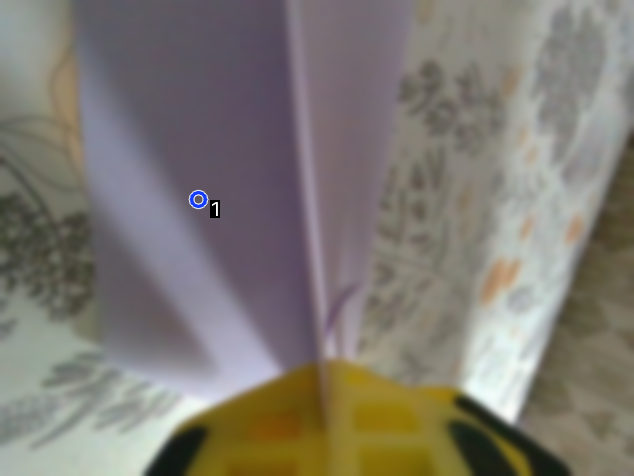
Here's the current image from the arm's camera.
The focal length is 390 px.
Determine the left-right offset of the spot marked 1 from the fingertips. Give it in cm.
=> 3.1 to the left
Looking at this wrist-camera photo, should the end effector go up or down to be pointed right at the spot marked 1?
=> up
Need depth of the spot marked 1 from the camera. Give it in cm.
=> 9.2
